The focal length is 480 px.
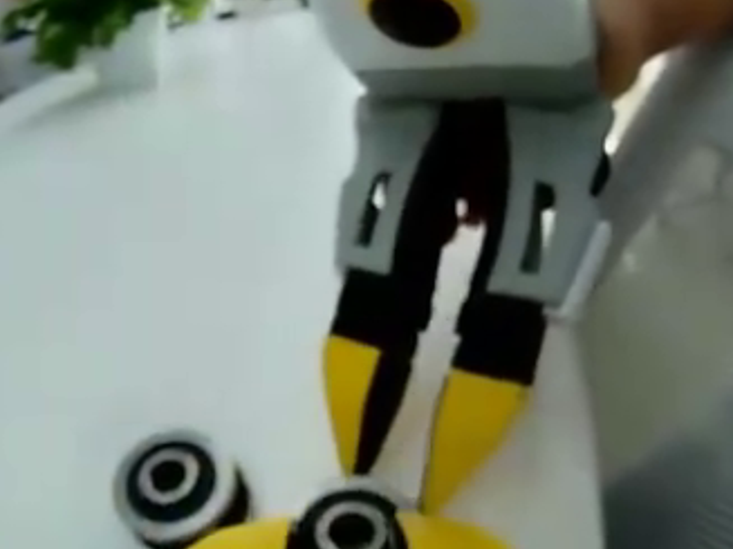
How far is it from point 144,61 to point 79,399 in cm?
69.4

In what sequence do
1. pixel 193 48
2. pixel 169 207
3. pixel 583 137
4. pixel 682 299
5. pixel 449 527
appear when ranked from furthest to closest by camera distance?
pixel 193 48, pixel 169 207, pixel 682 299, pixel 583 137, pixel 449 527

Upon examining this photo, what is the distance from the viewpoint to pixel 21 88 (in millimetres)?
1013

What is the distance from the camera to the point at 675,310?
189mm

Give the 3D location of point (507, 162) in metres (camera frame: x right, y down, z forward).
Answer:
(0.042, -0.033, 0.133)

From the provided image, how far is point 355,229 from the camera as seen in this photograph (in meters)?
0.15

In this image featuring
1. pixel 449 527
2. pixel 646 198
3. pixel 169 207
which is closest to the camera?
pixel 449 527

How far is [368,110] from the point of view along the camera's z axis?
0.16 m

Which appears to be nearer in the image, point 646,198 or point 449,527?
point 449,527

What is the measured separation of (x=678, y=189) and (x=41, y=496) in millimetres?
323

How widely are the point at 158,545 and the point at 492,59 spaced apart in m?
0.17

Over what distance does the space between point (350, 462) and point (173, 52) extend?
44.91 inches

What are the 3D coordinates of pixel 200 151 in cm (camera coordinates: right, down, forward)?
(-14.9, -11.4, 40.6)

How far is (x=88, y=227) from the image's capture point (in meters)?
0.30

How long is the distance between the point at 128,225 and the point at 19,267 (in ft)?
0.29

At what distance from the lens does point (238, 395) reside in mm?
183

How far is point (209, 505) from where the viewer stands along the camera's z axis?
0.12 m

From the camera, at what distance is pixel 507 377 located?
122 mm

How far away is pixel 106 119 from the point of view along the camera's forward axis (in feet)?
1.79

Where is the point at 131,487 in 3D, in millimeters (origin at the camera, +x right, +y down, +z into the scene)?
(-74, 67, 126)

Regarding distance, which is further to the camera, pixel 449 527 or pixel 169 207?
pixel 169 207

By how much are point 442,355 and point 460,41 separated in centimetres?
13.1

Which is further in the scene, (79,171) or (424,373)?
(79,171)
